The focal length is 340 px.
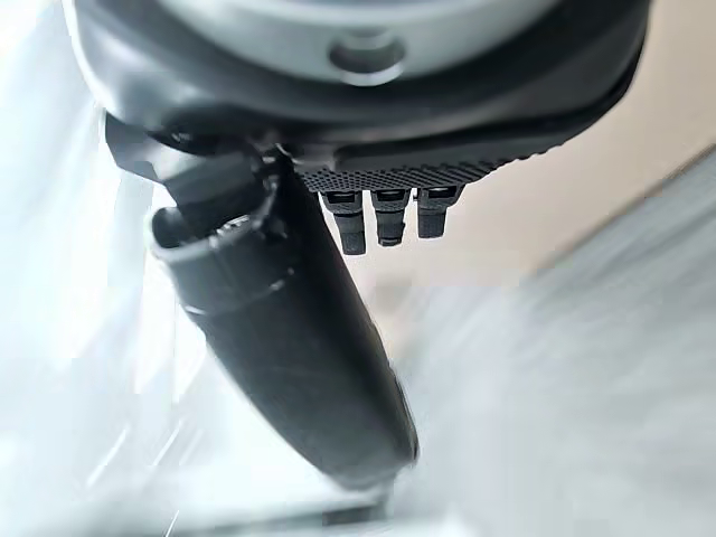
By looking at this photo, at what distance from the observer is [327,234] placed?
62mm

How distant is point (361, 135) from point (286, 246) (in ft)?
0.068

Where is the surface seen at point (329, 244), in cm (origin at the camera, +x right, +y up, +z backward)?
(-0.5, 0.6, -6.2)

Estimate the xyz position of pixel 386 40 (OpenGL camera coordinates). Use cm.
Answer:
(0.4, 3.0, -4.3)

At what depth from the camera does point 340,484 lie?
0.270 feet

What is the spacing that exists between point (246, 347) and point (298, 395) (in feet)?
0.049

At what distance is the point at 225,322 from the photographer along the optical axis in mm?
56

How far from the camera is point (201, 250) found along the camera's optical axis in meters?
0.051

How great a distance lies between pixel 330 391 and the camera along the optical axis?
6.6 cm

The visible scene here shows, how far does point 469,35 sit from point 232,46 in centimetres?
3.0

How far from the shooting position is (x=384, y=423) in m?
0.074

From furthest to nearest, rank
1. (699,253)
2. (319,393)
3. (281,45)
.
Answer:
(699,253), (319,393), (281,45)

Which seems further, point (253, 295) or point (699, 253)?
point (699, 253)

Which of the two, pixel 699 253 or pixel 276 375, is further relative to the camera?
pixel 699 253

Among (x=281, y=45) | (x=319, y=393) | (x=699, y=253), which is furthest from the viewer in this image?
(x=699, y=253)

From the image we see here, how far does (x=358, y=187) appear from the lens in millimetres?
88

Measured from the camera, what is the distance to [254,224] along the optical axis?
52mm

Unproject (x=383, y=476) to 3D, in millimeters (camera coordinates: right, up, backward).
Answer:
(7, -47, -82)

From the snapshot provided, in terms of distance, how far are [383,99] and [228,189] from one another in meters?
0.027

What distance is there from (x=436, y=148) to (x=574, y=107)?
0.021m

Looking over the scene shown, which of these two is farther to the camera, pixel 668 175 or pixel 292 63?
pixel 668 175

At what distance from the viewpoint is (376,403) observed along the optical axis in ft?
0.233

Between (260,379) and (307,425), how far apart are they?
0.015m
